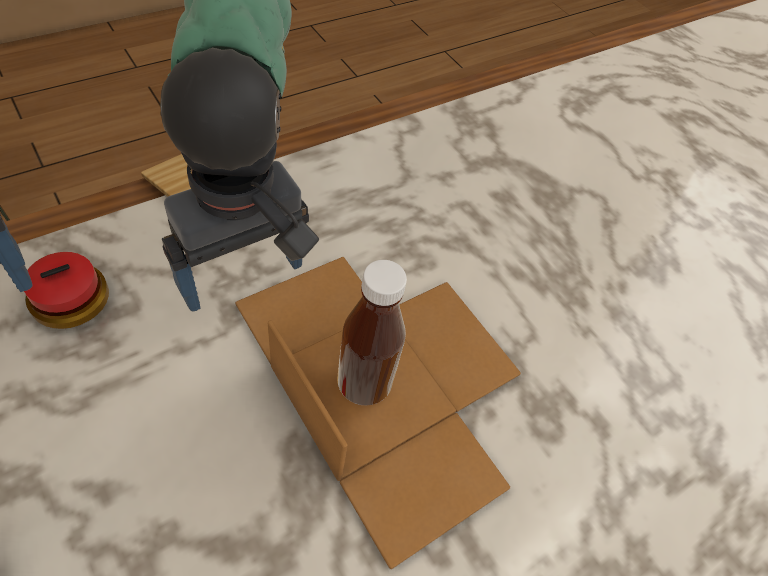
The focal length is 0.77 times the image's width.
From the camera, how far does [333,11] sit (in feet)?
8.792

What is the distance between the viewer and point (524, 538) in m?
0.557

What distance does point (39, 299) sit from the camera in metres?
0.600

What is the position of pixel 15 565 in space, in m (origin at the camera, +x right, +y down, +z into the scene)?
(-0.305, 0.230, 0.497)

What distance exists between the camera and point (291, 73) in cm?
238.7

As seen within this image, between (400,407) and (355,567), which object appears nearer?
(355,567)

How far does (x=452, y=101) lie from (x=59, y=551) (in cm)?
76.0

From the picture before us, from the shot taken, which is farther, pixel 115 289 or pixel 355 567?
pixel 115 289

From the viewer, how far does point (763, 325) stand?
737 millimetres

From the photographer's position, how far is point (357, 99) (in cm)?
234.0

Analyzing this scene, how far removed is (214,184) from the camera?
18.81 inches

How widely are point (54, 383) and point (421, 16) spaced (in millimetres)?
2576

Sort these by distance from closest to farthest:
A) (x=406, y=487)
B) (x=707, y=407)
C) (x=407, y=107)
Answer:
(x=406, y=487) → (x=707, y=407) → (x=407, y=107)

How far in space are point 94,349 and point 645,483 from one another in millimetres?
575

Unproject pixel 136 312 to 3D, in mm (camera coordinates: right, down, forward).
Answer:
(-267, 26, 648)

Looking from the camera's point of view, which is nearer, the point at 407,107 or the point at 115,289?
the point at 115,289

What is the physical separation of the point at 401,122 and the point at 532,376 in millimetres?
429

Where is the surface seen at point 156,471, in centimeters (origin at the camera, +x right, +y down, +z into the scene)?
(-21.0, 16.9, 55.4)

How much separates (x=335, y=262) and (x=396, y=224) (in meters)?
0.104

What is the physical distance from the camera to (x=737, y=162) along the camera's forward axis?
917 millimetres

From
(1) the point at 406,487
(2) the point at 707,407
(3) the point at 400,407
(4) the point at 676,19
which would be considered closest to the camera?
(1) the point at 406,487

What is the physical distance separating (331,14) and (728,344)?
2421mm

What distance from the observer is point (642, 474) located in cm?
60.6
